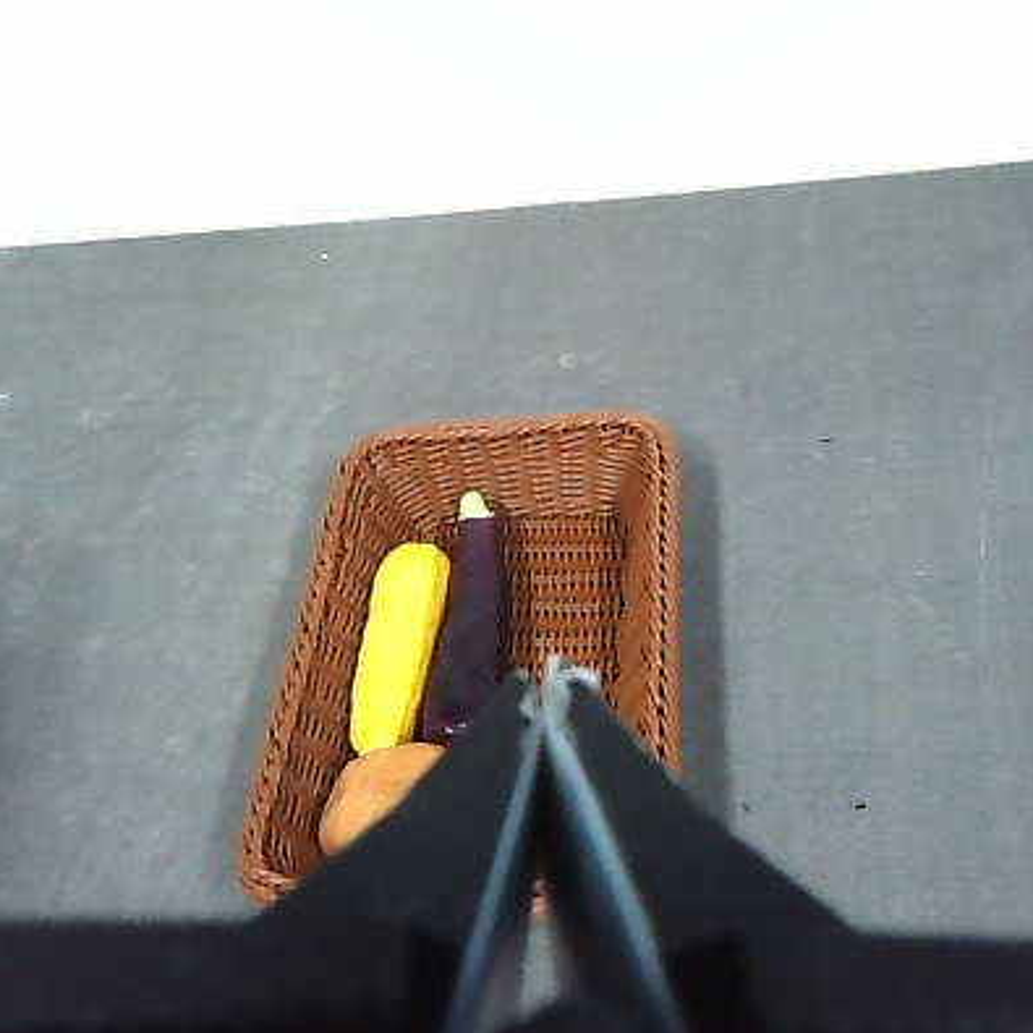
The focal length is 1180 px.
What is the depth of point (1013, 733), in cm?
56.4
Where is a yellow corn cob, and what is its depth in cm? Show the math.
Pixel: (411, 581)
Endpoints: (361, 641), (430, 656)
Apparent size = √((430 - 361)² + (656 - 641)²) = 71 px
Physical size ≈ 3.6 cm
Distance from the camera = focal length · physical size / apparent size = 1180 · 3.6 / 71 = 59.8 cm
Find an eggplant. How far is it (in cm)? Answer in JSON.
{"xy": [464, 678], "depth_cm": 56.8}
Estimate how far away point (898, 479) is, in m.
0.680
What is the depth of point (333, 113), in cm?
87.9
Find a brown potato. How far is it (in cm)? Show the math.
Pixel: (375, 778)
Endpoints: (319, 836), (411, 744)
Apparent size = √((411 - 319)² + (836 - 744)²) = 130 px
Physical size ≈ 5.7 cm
Distance from the camera = focal length · physical size / apparent size = 1180 · 5.7 / 130 = 51.7 cm
